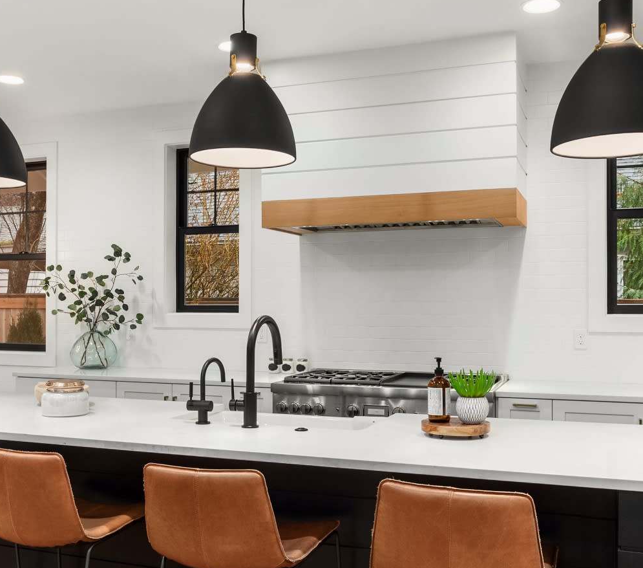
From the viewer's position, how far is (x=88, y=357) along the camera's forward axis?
537 cm

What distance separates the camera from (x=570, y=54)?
4.56m

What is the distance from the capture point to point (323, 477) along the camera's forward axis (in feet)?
8.46

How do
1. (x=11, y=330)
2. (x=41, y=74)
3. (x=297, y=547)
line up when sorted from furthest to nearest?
(x=11, y=330)
(x=41, y=74)
(x=297, y=547)

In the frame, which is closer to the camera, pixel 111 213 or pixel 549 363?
pixel 549 363

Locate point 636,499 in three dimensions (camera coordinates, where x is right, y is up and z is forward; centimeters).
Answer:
(77, -53, 203)

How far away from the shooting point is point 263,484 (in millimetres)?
2115

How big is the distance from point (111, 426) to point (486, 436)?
1254 millimetres

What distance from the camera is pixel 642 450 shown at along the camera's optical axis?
7.86ft

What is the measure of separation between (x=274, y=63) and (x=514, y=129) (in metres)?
1.39

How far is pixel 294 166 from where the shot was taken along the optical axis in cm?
450

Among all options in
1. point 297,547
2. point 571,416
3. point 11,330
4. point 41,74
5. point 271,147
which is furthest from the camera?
point 11,330

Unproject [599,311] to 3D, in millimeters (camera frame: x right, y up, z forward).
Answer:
(1537, -158, 4606)

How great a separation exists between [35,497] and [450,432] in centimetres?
128

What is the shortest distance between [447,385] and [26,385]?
345 centimetres

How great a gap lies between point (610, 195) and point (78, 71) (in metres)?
3.15

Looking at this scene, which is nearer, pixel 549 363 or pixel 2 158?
pixel 2 158

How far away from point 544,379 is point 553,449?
2.33 m

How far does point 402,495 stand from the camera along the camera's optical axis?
1974 mm

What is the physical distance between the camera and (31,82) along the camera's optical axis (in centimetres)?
494

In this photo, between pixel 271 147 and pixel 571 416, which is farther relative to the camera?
pixel 571 416

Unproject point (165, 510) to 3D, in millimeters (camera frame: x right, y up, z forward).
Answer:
(-438, -633, 2203)

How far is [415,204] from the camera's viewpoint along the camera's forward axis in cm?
426
